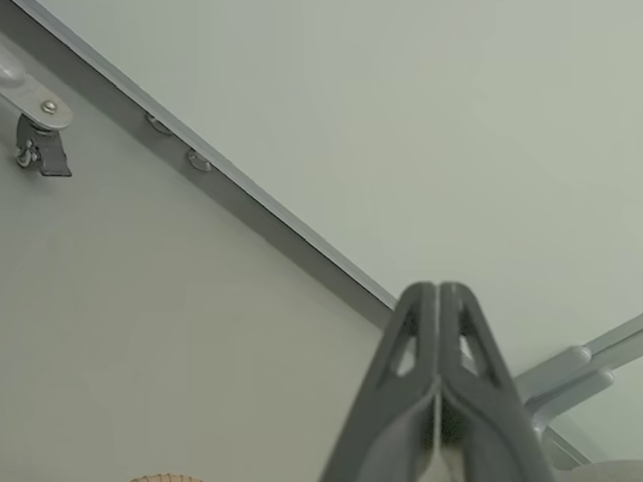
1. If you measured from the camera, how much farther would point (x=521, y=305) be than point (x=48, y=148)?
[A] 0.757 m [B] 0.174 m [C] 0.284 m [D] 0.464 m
[B] 0.174 m
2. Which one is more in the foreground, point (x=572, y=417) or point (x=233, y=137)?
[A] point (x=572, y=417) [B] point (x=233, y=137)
[B] point (x=233, y=137)
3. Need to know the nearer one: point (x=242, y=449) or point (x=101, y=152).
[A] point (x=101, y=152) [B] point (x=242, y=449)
[B] point (x=242, y=449)
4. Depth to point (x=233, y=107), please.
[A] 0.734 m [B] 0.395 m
[A] 0.734 m
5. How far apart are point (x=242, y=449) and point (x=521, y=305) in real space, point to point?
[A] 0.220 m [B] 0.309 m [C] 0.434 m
[C] 0.434 m
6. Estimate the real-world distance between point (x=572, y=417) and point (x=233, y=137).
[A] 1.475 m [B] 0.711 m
[B] 0.711 m
